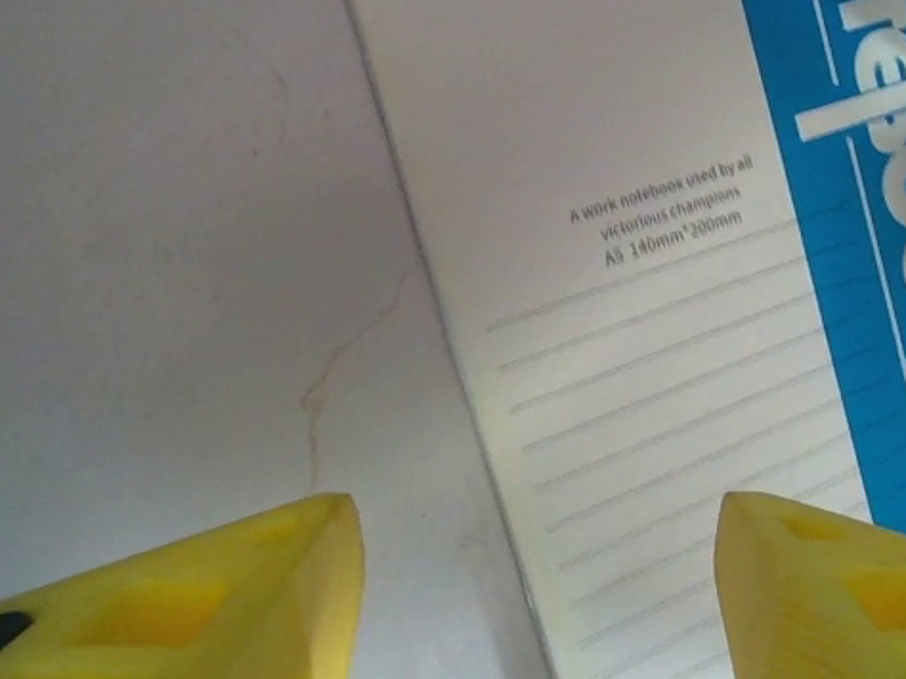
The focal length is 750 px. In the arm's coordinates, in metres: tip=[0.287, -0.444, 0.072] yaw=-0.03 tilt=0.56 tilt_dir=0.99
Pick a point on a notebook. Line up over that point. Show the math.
Notebook: at (679, 238)
Spot straight below the gripper: (461, 452)
Error right in the image ≈ 0.044 m
Error up in the image ≈ 0.039 m
Image right, in the arm's axes = (cos(yaw), sin(yaw)) = (cos(-0.03), sin(-0.03)) = (1.000, -0.030)
Image up, in the arm's axes = (-sin(yaw), cos(yaw)) = (0.030, 1.000)
Move = error right × image right + error up × image up = 0.044 × (1.000, -0.030) + 0.039 × (0.030, 1.000) = (0.045, 0.038) m
Target = tip + move = (0.287, -0.444) + (0.045, 0.038) = (0.332, -0.406) m
Distance to move = √(0.045² + 0.038²) = 0.059 m
Already lined up (within 0.02 m)? 0.059 ≥ 0.02, so no
